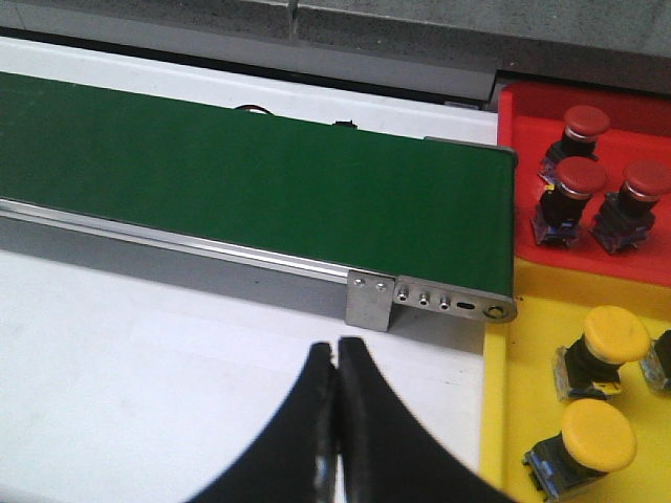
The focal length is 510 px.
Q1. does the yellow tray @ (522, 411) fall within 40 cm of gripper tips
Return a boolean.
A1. True

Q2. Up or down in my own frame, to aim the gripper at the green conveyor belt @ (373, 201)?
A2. In the gripper's frame, pointing straight at the green conveyor belt @ (373, 201) requires the gripper to move down.

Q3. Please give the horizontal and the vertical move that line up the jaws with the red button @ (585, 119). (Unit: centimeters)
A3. Needs 21.2 cm right and 1.0 cm up to point at the red button @ (585, 119).

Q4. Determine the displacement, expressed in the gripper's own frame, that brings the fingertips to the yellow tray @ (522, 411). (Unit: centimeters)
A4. Using the gripper's own axes, the move from the fingertips to the yellow tray @ (522, 411) is 12.7 cm right, 16.5 cm down and 19.7 cm forward.

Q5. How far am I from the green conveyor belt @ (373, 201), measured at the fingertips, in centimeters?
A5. About 28.4 cm.

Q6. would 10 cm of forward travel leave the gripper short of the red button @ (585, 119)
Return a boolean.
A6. True

